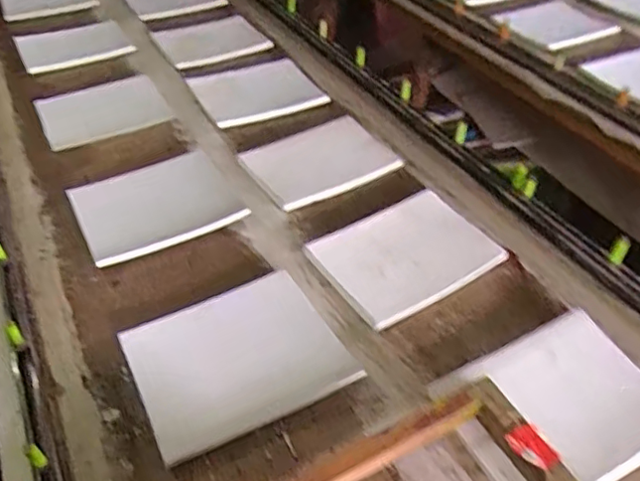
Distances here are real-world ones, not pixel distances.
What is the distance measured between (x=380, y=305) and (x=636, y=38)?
41.30 inches

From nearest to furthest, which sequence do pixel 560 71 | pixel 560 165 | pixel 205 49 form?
pixel 560 71 < pixel 205 49 < pixel 560 165

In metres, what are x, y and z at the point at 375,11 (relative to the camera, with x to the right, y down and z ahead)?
(0.186, -0.769, 1.908)

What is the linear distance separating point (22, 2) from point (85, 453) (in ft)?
4.19

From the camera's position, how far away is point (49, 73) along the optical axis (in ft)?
4.12

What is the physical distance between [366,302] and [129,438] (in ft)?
1.21

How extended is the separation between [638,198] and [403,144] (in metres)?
0.70

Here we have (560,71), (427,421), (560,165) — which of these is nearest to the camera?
(427,421)

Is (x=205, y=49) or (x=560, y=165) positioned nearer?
(x=205, y=49)

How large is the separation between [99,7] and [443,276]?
118.0cm

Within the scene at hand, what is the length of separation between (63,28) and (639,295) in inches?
54.92

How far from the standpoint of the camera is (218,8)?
61.10 inches

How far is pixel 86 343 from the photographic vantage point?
2.586ft

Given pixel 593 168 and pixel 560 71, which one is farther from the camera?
pixel 593 168

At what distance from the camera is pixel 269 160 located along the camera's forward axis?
3.602ft

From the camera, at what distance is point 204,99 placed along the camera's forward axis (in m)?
1.23

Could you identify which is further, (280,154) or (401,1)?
(401,1)

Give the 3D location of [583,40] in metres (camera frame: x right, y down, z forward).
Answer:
(0.627, -0.476, 1.375)

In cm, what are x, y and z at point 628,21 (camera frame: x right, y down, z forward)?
(77.9, -55.3, 146.6)

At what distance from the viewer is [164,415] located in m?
0.70

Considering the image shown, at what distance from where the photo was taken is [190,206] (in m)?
0.99

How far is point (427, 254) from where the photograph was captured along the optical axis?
0.88m

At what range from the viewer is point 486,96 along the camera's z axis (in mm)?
1699
